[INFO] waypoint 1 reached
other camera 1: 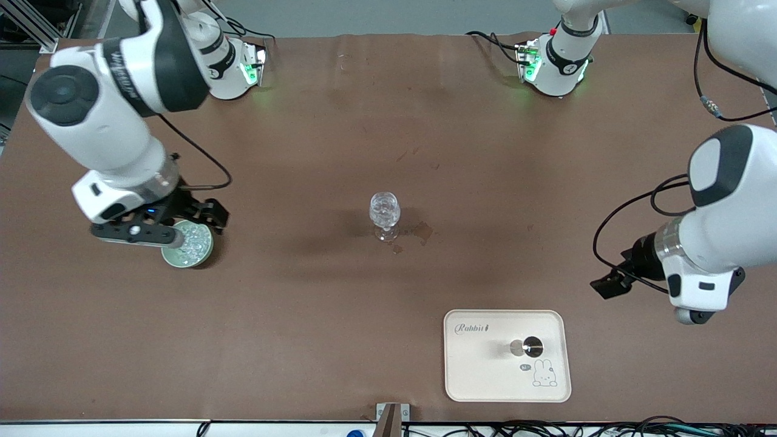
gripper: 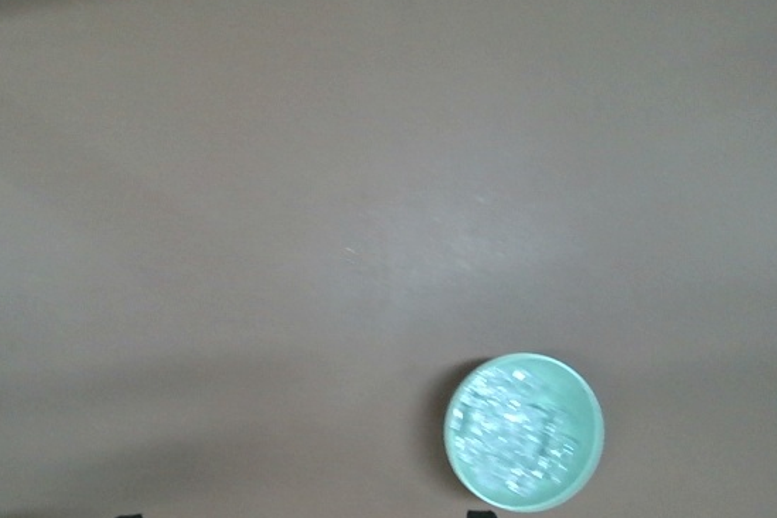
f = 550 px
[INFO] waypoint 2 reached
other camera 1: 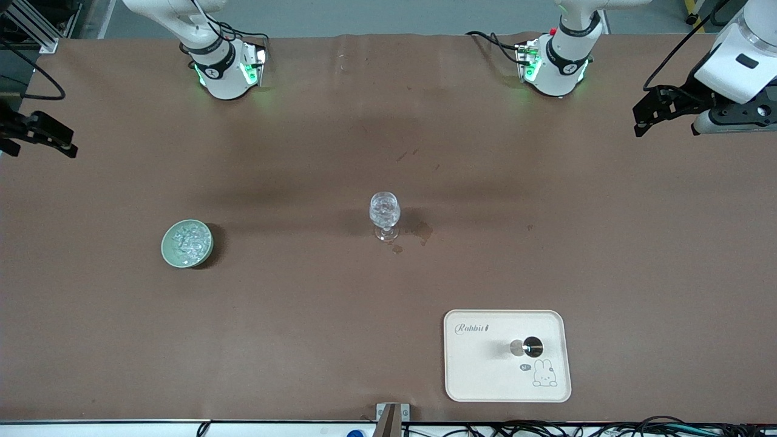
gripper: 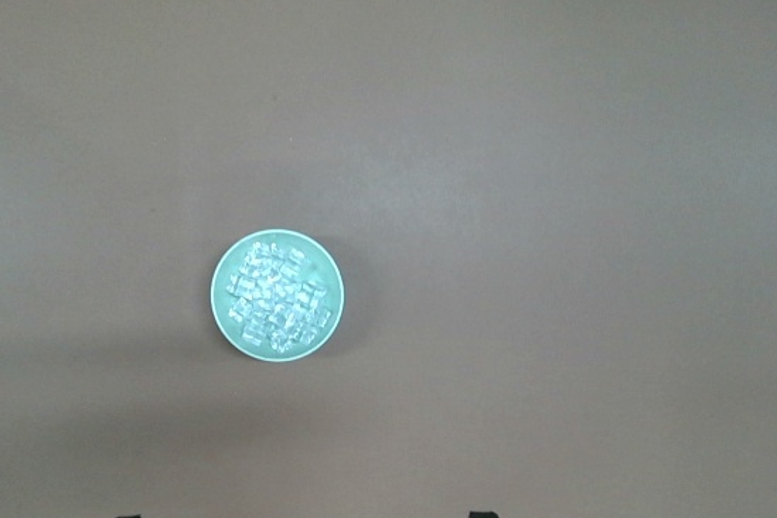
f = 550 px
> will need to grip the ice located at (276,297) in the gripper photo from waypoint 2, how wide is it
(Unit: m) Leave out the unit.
0.082
